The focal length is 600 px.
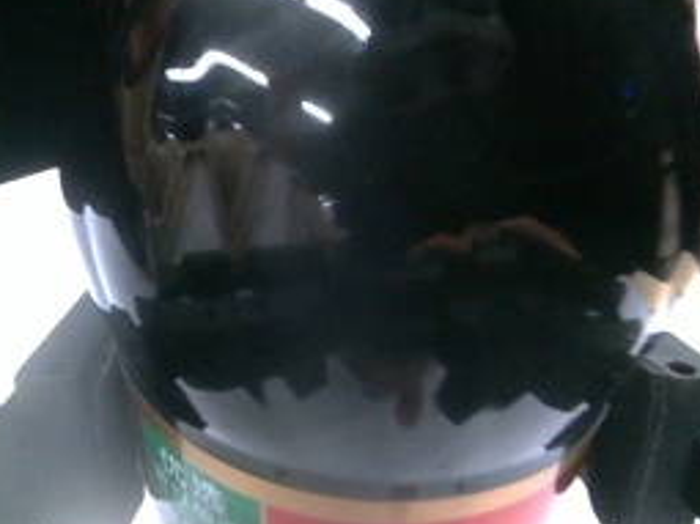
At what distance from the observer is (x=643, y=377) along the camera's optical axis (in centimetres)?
8.1

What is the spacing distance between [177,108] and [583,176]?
35 mm

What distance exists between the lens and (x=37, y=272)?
1.057 feet

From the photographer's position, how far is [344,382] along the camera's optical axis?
0.057m

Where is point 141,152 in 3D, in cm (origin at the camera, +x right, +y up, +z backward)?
(-1.9, 1.0, -5.3)

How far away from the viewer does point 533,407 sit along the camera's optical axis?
2.47 inches

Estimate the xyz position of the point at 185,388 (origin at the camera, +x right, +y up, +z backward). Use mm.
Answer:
(-18, -14, -63)

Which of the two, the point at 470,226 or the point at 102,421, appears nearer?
the point at 470,226

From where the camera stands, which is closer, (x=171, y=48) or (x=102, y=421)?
(x=171, y=48)

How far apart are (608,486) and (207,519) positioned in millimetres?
56

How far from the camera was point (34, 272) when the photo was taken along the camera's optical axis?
0.322 metres

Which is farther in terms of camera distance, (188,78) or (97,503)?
(97,503)

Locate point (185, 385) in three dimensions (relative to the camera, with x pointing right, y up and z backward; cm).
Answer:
(-1.8, -1.3, -6.2)

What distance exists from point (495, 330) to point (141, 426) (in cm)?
4.9

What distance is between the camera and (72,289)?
309 mm

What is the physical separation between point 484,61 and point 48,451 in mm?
66

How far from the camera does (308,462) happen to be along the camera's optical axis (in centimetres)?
6.2

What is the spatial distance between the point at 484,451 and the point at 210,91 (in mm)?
45

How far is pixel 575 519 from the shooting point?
0.205 m

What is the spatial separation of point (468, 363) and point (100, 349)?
5.1 cm

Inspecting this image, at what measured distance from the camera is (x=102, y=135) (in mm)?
56
